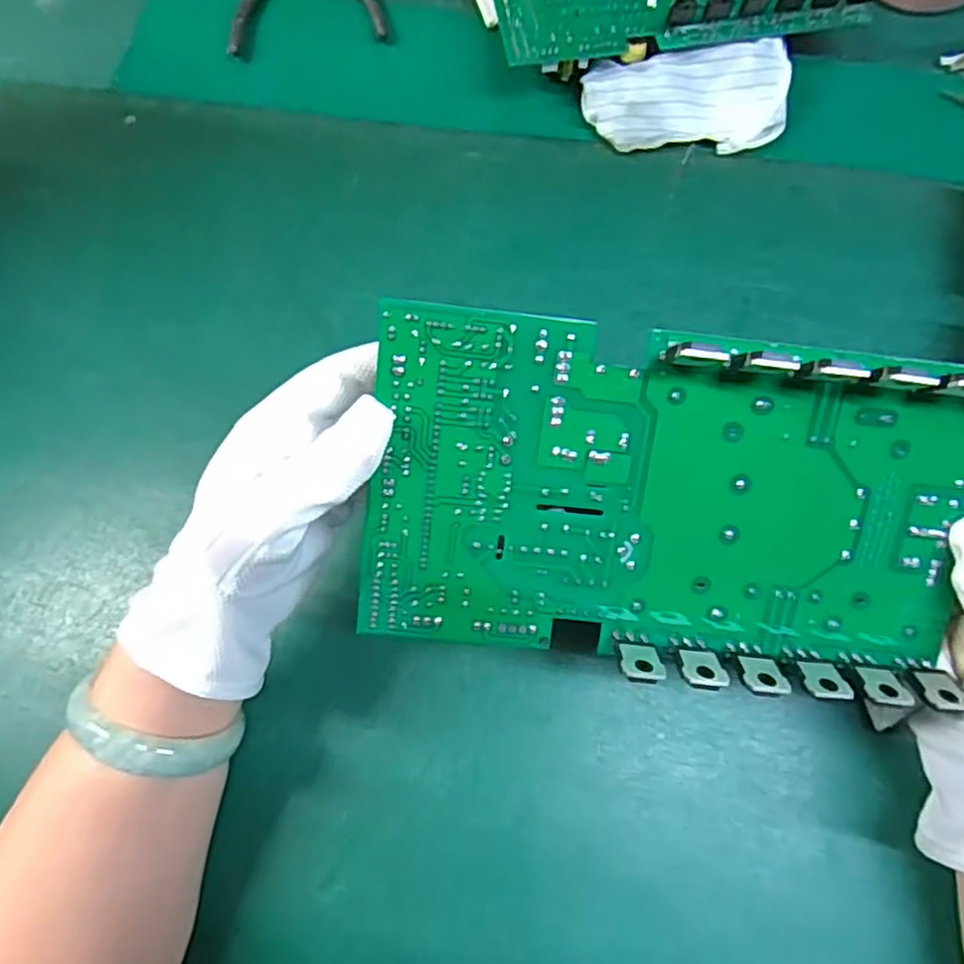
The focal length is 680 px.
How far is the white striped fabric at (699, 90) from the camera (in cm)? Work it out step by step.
Opposite edges: (580, 110), (792, 80)
Physical size ≈ 13.4 cm
Apparent size = √((792 - 580)² + (110 - 80)²) = 214 px
Depth = focal length × physical size / apparent size = 680 × 13.4 / 214 = 42.6 cm
